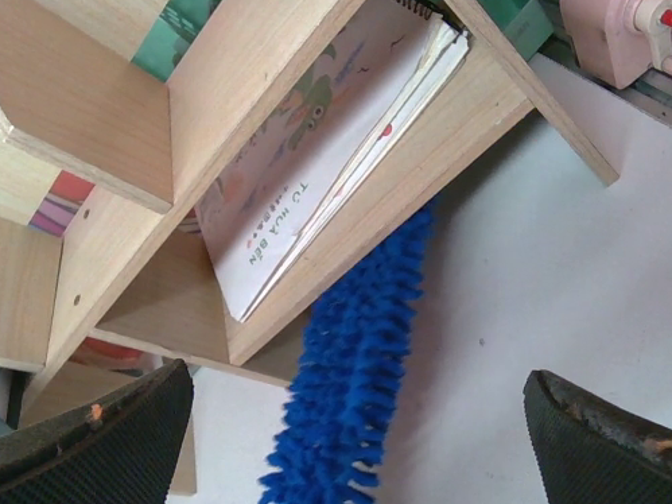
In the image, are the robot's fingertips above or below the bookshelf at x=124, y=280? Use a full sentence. The robot's fingertips appear below the bookshelf at x=124, y=280 in the image.
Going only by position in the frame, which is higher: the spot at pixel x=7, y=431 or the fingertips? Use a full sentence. The fingertips are higher in the frame.
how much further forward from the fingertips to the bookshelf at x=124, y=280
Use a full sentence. Projected onto the approach axis, the distance from the fingertips to the bookshelf at x=124, y=280 comes to 16.3 cm.
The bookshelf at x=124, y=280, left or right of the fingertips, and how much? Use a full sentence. Laterally, the bookshelf at x=124, y=280 lies away from the gripper tips by 16.1 cm to the left.
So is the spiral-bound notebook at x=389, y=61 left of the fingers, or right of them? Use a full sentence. Aligning the TCP with the spiral-bound notebook at x=389, y=61 requires a shift to the right.
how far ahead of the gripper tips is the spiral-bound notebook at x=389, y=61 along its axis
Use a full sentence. In the pointing direction, the distance still to close between the jaws and the spiral-bound notebook at x=389, y=61 is 30.6 cm.
